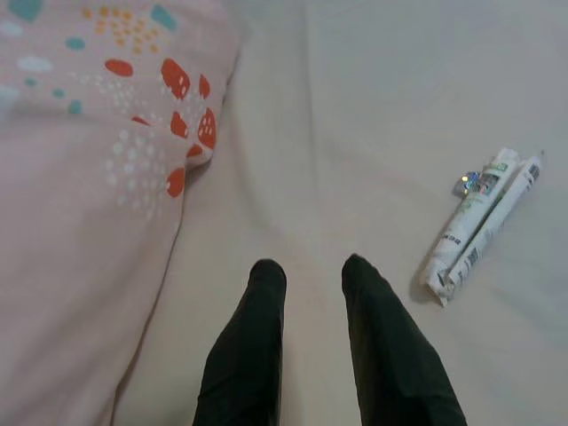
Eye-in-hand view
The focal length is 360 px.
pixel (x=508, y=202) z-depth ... 23.6 cm
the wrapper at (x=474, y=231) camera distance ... 23.1 cm
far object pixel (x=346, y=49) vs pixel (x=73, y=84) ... pixel (x=346, y=49)
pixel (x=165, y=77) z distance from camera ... 30.5 cm
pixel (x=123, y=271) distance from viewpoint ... 22.7 cm
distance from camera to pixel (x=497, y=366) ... 18.8 cm
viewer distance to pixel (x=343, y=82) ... 38.5 cm
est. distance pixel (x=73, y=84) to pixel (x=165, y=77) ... 8.0 cm
